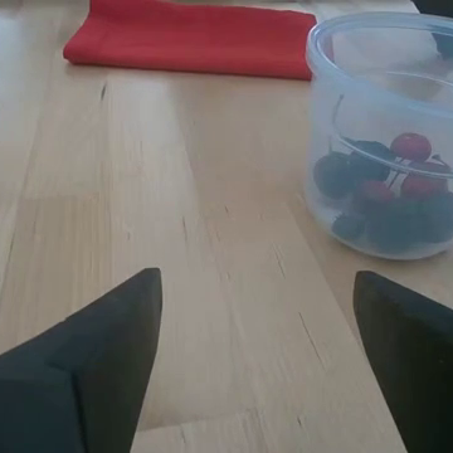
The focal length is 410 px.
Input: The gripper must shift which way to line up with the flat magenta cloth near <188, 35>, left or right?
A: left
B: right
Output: A
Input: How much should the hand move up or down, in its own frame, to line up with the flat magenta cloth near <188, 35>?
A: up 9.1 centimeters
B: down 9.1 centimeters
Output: A
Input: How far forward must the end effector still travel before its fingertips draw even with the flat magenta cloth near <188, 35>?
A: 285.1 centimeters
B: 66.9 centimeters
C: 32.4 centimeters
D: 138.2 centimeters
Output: C
